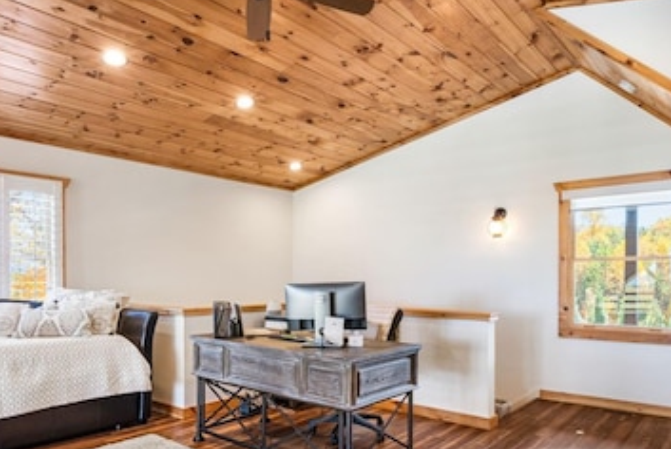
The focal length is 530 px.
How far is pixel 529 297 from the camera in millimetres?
5356

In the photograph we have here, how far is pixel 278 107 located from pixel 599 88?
3.05 metres

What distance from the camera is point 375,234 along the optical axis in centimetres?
659

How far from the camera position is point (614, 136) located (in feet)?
16.5

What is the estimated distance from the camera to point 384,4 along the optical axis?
3762mm

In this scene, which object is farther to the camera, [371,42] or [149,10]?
[371,42]

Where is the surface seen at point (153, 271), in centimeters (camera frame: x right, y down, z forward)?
(-199, 53, 578)

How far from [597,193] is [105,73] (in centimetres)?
439

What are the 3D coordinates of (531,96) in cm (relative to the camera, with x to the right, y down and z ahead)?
(201, -128, 558)

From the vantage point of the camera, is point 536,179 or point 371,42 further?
point 536,179

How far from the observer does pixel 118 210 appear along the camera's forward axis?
5.51 m

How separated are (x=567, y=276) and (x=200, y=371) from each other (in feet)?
11.8

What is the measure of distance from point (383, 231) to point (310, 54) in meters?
2.80

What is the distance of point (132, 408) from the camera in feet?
13.5

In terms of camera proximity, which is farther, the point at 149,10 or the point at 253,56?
the point at 253,56

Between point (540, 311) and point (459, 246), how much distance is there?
3.67 feet

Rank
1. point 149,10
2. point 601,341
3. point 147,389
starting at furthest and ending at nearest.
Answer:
point 601,341, point 147,389, point 149,10

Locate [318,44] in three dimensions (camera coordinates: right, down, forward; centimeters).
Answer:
(-13, -132, 413)

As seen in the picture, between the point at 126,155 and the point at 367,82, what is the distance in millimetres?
2583

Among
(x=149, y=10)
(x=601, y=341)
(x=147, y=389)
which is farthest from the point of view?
(x=601, y=341)

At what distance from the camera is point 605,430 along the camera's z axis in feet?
13.5

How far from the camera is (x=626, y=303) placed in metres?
4.90

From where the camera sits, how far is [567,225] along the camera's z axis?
17.1 ft
